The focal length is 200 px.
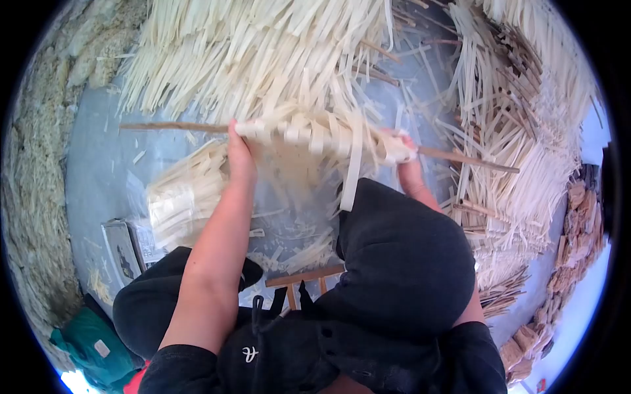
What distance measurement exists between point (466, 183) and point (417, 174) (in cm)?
35.5

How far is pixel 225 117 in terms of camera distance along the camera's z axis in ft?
1.82

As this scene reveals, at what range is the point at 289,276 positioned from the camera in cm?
62.9

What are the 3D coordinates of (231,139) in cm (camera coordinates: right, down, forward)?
(-14.7, -10.2, 35.4)

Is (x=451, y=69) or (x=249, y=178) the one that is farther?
(x=451, y=69)

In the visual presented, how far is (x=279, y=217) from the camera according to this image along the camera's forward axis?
0.62 meters

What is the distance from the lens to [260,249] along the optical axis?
0.63 m

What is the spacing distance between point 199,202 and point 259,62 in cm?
43.8

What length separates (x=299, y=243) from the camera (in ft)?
2.06

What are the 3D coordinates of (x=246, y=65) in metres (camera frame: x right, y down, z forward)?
(-0.189, -0.390, 0.503)

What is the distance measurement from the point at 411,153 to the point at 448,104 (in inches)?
21.39

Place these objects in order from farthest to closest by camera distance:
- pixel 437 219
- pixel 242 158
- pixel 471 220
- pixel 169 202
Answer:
pixel 471 220 > pixel 169 202 > pixel 242 158 > pixel 437 219

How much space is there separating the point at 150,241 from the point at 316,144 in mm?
708

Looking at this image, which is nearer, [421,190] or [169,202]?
[421,190]

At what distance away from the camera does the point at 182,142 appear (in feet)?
1.89

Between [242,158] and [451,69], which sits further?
[451,69]

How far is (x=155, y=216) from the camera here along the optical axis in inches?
18.93

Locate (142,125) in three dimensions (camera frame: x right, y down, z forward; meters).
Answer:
(-0.427, -0.174, 0.362)

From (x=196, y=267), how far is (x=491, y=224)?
0.85 metres

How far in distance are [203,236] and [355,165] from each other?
271 millimetres

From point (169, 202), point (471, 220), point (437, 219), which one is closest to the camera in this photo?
point (437, 219)

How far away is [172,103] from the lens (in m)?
0.55

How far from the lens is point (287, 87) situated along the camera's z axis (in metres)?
0.52
